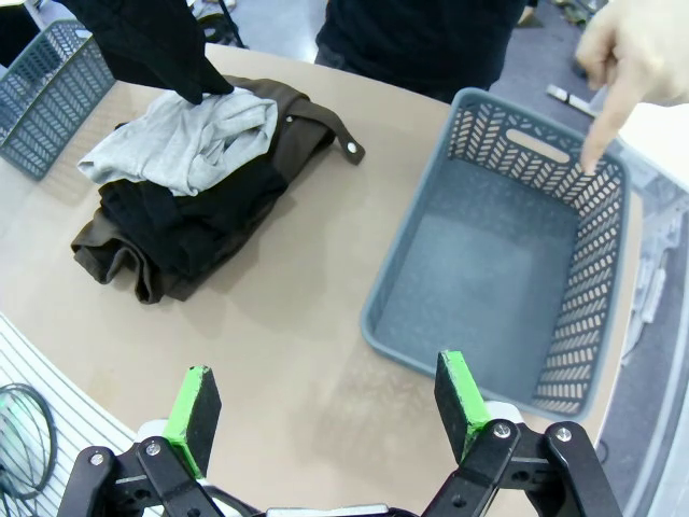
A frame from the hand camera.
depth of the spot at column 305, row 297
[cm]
~45.3 cm

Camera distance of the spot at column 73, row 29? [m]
~0.556 m

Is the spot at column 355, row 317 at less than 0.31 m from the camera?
No

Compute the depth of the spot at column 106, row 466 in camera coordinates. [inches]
~3.0 in

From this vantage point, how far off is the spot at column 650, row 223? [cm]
~75.9 cm

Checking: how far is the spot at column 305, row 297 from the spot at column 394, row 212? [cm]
~15.3 cm

